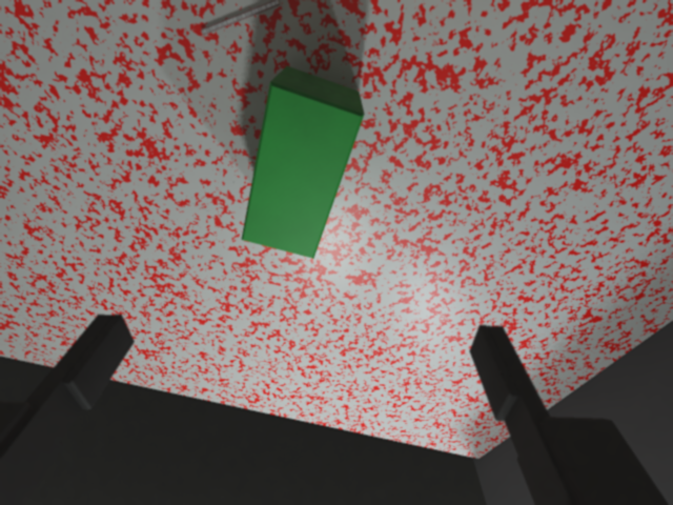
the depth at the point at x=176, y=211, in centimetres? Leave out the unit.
25.9
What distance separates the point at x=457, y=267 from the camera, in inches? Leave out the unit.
11.3
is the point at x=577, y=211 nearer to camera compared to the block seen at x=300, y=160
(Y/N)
N.
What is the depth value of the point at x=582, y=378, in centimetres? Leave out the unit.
37.6
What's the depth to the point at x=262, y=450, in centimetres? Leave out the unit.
233.3
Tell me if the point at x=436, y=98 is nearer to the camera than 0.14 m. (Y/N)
N.
